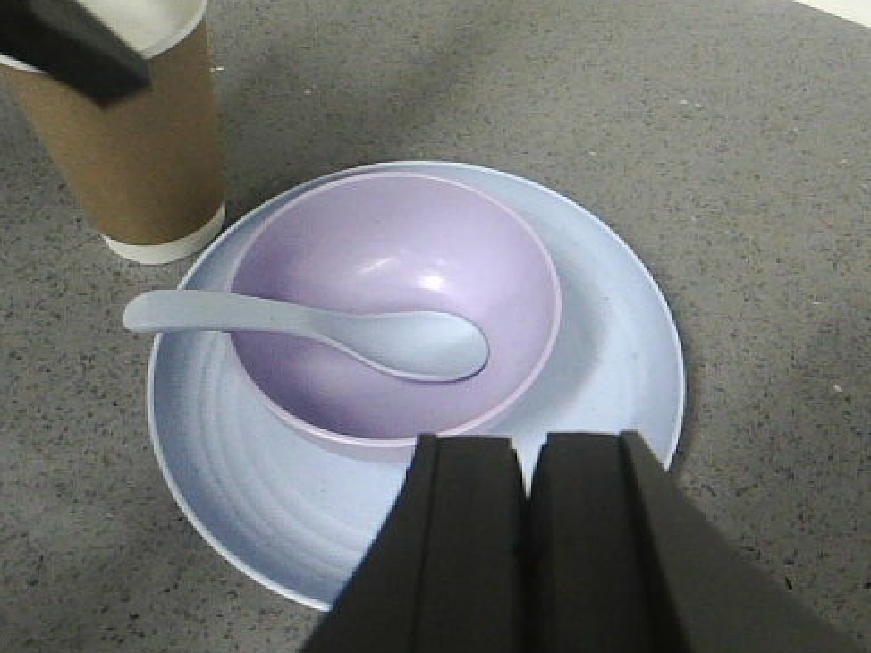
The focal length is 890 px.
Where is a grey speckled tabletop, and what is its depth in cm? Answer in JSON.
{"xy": [814, 220], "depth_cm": 49.1}
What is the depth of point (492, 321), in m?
0.405
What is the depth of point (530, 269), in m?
0.387
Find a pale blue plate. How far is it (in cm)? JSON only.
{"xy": [617, 347], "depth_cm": 40.9}
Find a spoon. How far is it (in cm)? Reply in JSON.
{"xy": [315, 331], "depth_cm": 35.5}
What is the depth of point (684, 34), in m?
0.586
